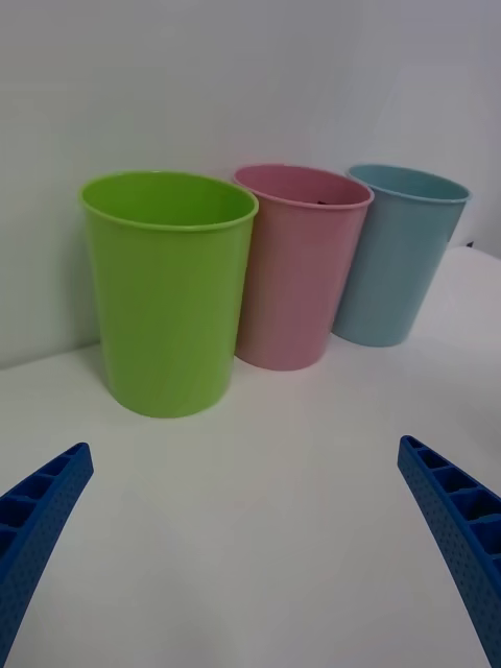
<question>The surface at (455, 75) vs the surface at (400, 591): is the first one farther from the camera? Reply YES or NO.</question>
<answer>YES</answer>
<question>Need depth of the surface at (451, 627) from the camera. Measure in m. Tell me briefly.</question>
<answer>Close to 0.30 m.</answer>
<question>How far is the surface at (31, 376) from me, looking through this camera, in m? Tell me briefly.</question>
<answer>0.48 m or so.</answer>
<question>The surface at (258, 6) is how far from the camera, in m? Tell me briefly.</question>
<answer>Depth: 0.42 m.</answer>
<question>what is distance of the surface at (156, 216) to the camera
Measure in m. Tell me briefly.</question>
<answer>The depth is 0.46 m.</answer>
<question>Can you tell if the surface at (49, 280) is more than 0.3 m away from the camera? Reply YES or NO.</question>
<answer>YES</answer>
